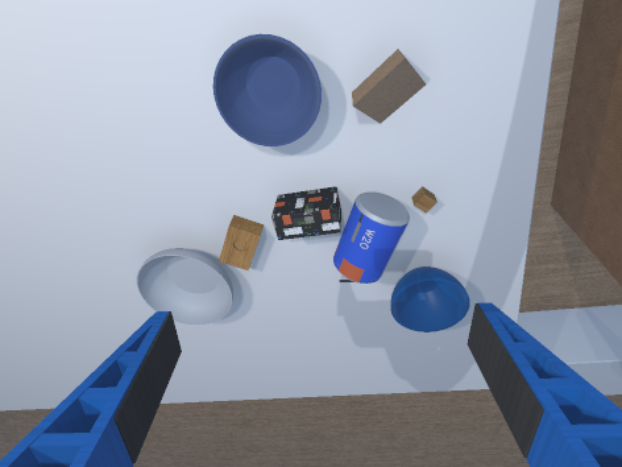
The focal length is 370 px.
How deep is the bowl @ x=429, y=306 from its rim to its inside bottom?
roughly 5.5 cm
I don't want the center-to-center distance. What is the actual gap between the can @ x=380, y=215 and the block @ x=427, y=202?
roughly 1.1 cm
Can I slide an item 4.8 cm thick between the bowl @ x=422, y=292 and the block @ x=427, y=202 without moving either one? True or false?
true
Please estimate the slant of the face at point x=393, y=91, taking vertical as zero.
roughly 44°
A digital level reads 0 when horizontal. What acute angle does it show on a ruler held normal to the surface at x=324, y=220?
roughly 90°
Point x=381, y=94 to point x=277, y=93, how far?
roughly 12.5 cm
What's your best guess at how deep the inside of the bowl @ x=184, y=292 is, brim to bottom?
roughly 4.1 cm
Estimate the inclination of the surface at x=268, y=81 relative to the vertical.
roughly 90°
